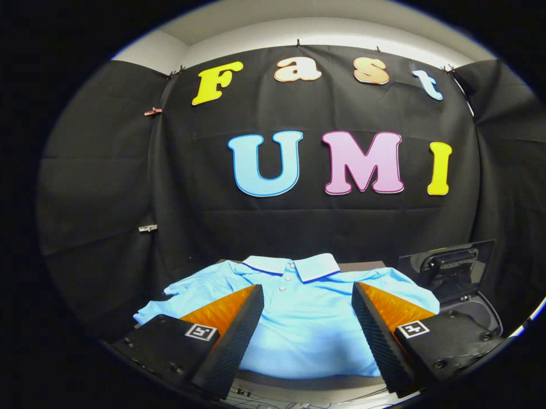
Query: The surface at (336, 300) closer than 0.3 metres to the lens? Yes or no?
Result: yes
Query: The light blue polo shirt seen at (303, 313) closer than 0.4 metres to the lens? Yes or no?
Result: yes
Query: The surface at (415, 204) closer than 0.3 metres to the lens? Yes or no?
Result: no
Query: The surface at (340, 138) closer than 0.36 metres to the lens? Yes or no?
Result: no
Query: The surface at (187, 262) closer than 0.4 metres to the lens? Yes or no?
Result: no
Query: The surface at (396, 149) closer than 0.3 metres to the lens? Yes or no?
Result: no
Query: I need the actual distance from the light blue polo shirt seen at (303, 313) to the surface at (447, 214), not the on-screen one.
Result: ~0.961 metres
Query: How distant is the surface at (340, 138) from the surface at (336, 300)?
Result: ~0.714 metres
